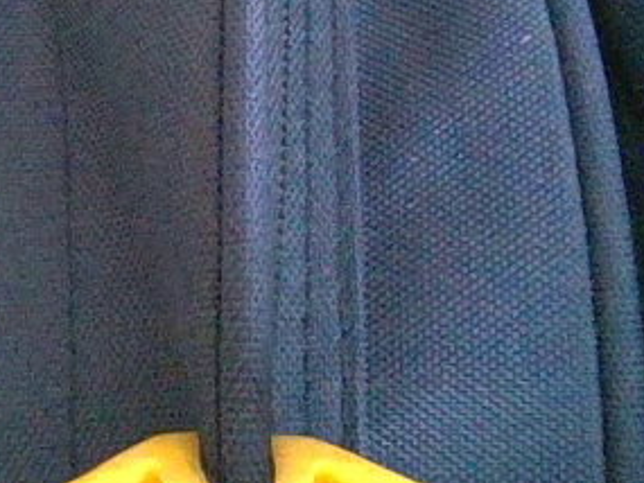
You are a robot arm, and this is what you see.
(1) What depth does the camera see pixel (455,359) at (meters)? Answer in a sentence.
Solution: Measured from the camera, pixel (455,359) is 0.110 m away.
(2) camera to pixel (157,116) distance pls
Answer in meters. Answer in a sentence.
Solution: Along the camera's viewing axis, pixel (157,116) is 0.100 m out.
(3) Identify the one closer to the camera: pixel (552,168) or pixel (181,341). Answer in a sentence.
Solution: Looking at pixel (552,168) and pixel (181,341), what sits nearer the lens is pixel (181,341).
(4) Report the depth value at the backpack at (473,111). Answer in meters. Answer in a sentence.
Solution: The camera is separated from the backpack at (473,111) by 0.120 m.
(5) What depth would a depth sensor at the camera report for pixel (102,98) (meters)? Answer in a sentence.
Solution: Looking through the camera, pixel (102,98) is about 0.107 m away.
